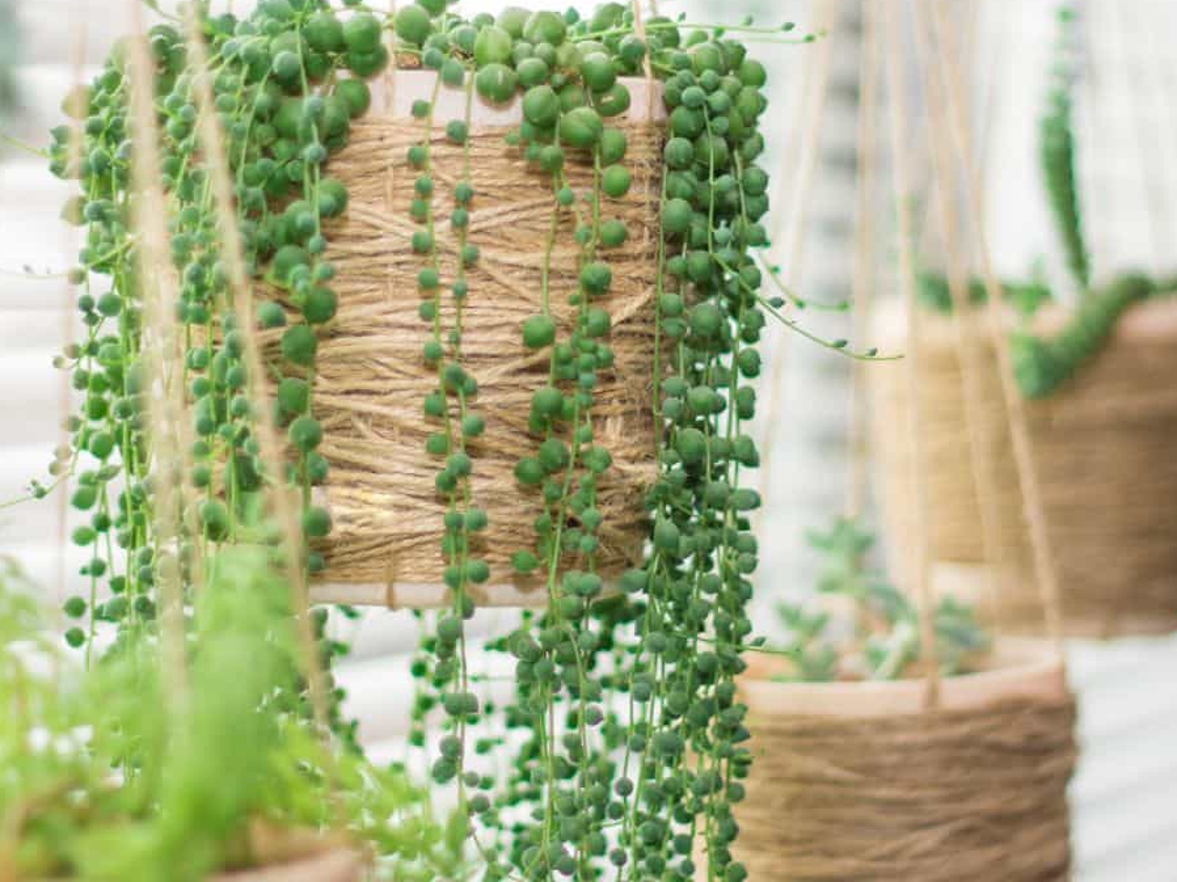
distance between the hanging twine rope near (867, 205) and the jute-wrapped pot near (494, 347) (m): 0.234
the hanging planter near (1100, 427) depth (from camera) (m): 0.742
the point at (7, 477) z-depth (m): 0.619
